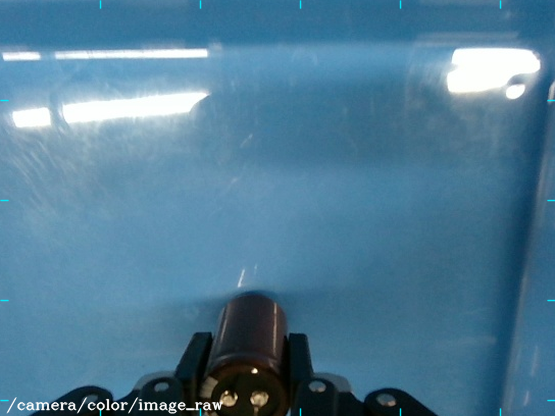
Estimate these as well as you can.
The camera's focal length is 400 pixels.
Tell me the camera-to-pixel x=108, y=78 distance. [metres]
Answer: 0.149
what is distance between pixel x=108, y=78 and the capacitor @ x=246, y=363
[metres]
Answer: 0.115
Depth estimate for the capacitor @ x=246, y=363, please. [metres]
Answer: 0.123
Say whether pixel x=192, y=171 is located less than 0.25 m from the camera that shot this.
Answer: yes
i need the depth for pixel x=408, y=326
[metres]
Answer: 0.173
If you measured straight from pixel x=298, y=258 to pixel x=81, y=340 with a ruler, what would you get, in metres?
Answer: 0.105
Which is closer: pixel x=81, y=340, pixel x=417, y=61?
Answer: pixel x=417, y=61
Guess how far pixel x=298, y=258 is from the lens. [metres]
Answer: 0.166
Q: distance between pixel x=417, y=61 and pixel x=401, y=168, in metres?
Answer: 0.040
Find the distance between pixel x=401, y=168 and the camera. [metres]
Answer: 0.157
